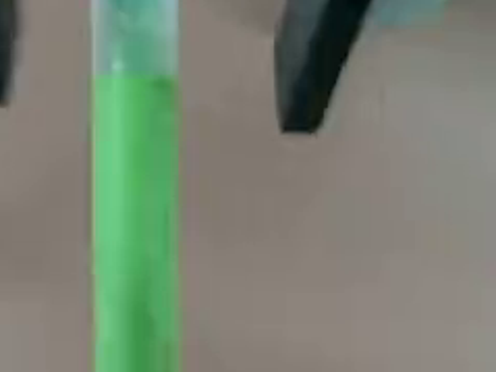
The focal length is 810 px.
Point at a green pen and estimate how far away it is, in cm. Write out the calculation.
Location: (138, 229)
Edges: (92, 271), (177, 271)
Size in pixels = 177 − 92 = 85 px
True size ≈ 1.5 cm
Depth = focal length × true size / size in pixels = 810 × 1.5 / 85 = 14.3 cm
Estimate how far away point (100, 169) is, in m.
0.14
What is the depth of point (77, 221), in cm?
60.4
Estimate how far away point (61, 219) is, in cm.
60.6
